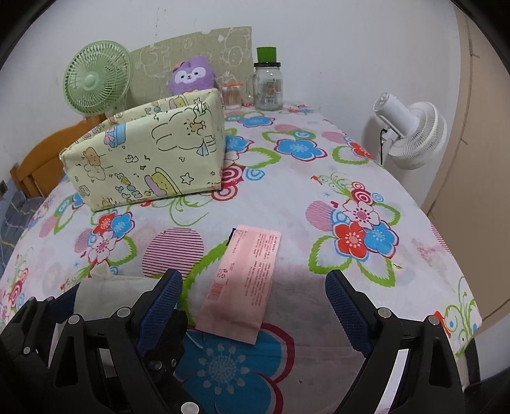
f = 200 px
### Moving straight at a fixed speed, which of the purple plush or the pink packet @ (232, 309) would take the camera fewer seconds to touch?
the pink packet

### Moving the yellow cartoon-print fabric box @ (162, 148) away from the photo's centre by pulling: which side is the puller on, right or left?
left

